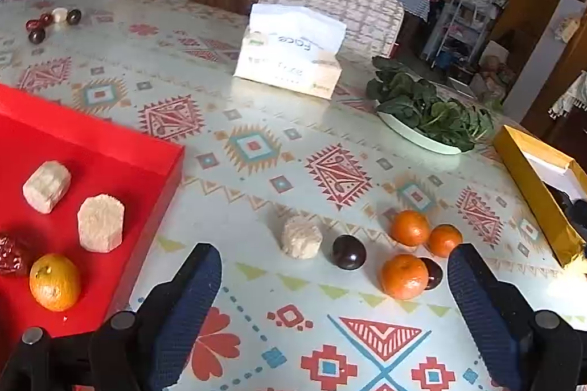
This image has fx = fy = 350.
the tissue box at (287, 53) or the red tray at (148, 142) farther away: The tissue box.
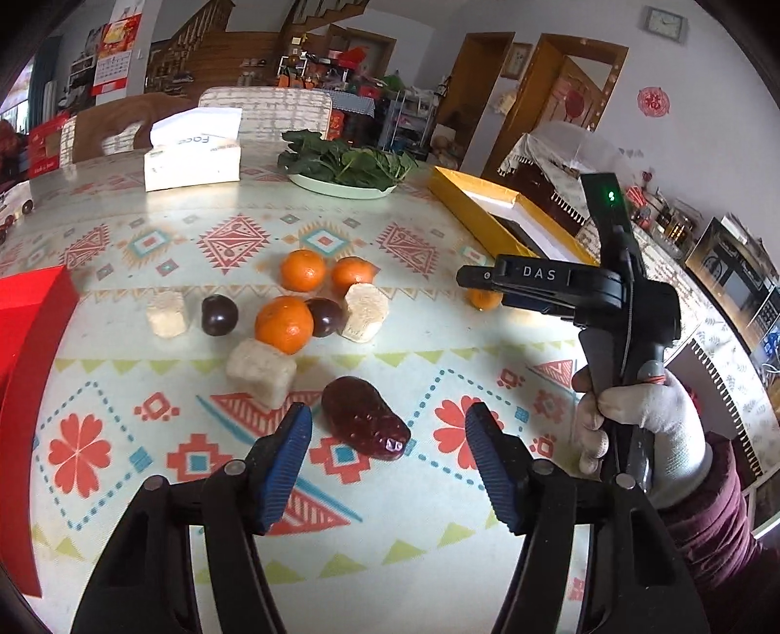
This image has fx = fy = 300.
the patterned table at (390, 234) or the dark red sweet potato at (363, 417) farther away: The patterned table.
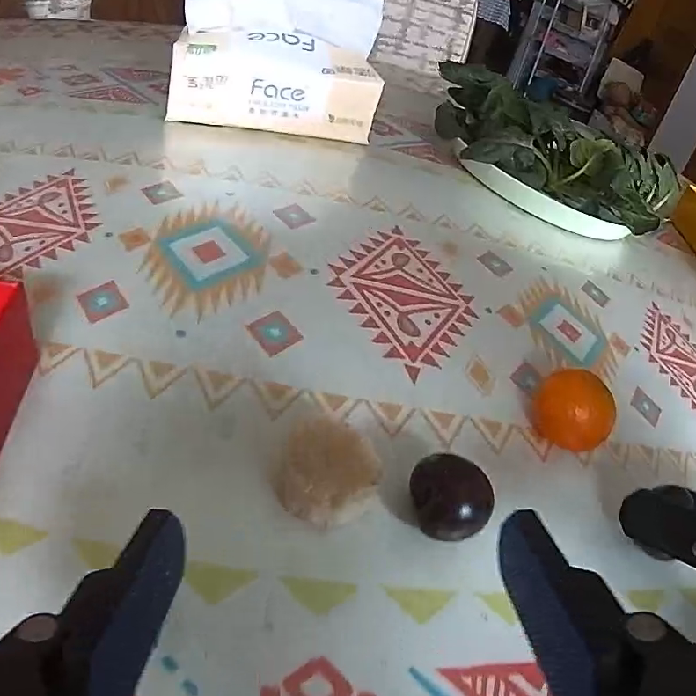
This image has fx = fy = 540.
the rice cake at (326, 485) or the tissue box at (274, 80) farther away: The tissue box.
